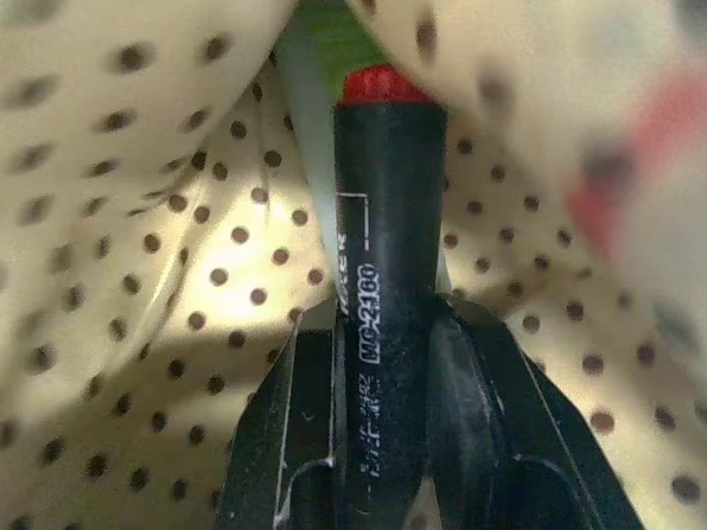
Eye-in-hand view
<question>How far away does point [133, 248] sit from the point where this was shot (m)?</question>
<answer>0.098</answer>
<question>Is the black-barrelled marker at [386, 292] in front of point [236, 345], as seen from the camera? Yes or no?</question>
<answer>Yes</answer>
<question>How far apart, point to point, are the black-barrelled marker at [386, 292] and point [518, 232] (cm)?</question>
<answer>5.4</answer>
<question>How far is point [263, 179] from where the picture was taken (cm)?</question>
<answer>10.9</answer>
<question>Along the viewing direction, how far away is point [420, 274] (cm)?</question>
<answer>8.3</answer>
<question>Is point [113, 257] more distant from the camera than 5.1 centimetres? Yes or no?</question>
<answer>Yes</answer>
